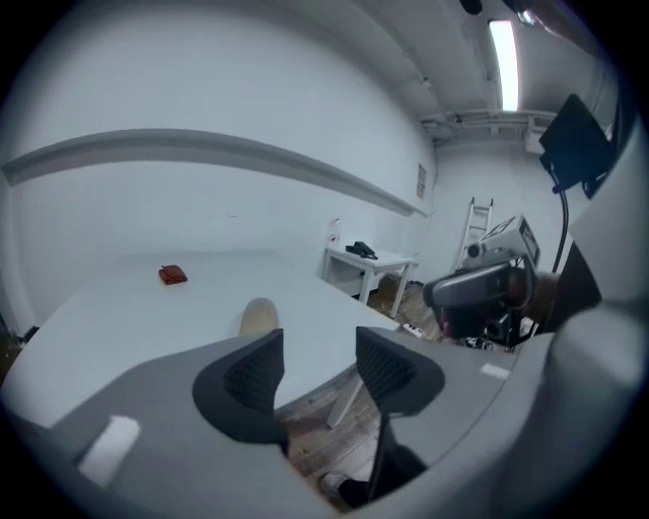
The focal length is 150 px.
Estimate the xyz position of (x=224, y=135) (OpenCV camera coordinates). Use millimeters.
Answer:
(-581, -720, 646)

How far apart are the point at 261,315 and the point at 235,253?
78.6cm

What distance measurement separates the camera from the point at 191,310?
1.064 feet

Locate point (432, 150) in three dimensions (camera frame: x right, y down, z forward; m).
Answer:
(2.113, -2.134, 2.255)

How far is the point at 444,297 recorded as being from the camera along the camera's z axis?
0.389ft

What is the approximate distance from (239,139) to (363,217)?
1378 millimetres

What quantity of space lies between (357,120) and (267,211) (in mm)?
1214

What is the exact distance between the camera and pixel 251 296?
0.463 metres

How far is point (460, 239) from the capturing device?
2.221 m

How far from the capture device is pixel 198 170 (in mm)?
717

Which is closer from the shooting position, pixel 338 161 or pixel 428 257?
pixel 338 161

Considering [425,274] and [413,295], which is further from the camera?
[425,274]

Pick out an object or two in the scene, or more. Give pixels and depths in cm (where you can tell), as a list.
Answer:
- ladder (477, 219)
- case (258, 316): 28.4 cm

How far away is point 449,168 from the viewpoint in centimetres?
222.0

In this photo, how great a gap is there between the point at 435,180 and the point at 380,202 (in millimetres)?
1866

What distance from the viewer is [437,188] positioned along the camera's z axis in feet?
8.096

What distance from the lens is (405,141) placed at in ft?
5.381

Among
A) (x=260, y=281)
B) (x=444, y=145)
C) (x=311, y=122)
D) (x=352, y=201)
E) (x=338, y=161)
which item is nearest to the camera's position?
(x=260, y=281)
